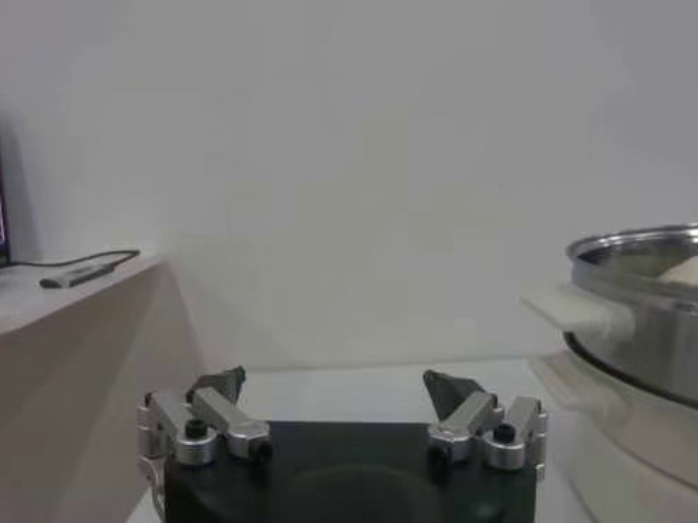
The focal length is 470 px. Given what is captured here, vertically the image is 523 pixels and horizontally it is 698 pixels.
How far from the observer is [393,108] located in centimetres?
67.4

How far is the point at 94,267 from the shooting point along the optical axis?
1.859 feet

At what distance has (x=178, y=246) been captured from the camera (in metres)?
0.714

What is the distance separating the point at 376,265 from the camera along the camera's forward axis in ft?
2.334

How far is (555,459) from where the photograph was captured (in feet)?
1.571

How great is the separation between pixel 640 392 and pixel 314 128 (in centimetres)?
51.8

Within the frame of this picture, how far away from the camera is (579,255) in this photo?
43.2cm

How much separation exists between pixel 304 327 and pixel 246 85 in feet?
1.220

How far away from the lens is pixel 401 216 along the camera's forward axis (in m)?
0.699

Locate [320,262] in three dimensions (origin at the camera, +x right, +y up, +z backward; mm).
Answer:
(-44, -1, -713)

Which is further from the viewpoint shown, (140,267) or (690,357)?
(140,267)

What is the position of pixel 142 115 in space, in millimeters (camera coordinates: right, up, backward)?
(-310, 218, -682)

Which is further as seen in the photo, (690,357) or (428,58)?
(428,58)

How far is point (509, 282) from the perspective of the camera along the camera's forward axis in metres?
0.711

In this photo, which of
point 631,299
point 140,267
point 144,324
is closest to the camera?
point 631,299

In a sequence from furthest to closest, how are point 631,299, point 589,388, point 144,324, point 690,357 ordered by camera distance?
point 144,324 → point 589,388 → point 631,299 → point 690,357

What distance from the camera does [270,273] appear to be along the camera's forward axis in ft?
2.357

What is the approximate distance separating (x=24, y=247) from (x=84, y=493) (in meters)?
0.446

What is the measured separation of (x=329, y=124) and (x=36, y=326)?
0.580 m

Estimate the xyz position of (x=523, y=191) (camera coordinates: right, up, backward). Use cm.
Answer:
(25.0, 10.1, -69.0)

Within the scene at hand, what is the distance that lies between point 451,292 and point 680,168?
358 mm

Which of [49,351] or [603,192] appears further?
[49,351]

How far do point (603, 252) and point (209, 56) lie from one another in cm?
56.9
